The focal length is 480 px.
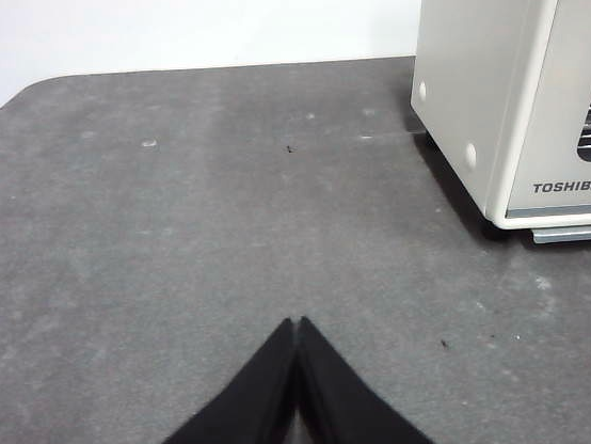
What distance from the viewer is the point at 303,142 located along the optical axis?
1.592ft

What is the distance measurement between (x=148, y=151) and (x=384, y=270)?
0.926 feet

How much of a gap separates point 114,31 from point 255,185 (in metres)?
0.402

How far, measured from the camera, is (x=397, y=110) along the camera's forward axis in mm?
545

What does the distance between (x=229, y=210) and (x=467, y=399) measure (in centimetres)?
22.3

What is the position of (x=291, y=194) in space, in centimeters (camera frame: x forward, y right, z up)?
(40.2, -0.3, 2.3)

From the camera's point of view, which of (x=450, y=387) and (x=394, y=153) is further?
(x=394, y=153)

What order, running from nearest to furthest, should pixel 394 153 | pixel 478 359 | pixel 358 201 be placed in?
pixel 478 359 < pixel 358 201 < pixel 394 153

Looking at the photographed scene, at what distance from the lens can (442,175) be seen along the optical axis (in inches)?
16.52

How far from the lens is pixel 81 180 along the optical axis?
43.7 centimetres

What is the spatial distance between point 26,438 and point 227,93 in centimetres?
47.1

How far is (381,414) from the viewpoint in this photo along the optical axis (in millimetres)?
76

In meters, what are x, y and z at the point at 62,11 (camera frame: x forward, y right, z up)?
(0.649, -0.312, 0.283)

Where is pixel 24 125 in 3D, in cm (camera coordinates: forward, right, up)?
(55.5, -31.0, 11.0)

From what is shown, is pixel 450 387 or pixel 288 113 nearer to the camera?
pixel 450 387

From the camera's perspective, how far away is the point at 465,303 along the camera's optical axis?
0.291 metres

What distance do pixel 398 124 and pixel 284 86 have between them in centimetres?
18.3

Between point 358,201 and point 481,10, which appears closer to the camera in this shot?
point 481,10

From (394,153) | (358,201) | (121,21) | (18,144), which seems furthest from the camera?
(121,21)

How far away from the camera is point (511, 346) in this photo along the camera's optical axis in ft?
0.861

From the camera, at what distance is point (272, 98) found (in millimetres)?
595

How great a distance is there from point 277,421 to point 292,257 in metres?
0.241

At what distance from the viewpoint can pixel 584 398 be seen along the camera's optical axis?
9.22 inches
